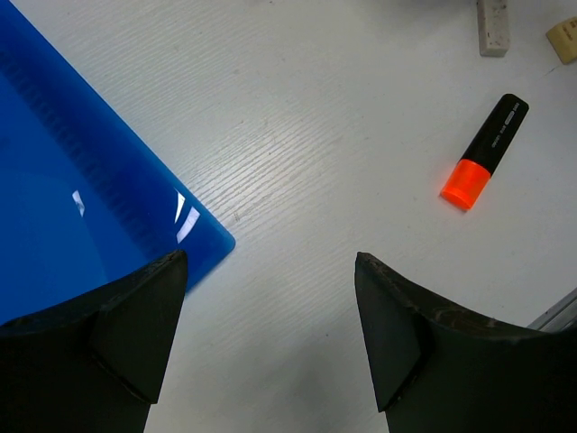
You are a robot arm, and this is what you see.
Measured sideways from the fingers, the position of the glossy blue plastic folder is 13.2 cm to the left.
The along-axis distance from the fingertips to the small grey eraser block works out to 22.8 cm.
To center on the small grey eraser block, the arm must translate right.
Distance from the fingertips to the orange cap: 20.3 cm.
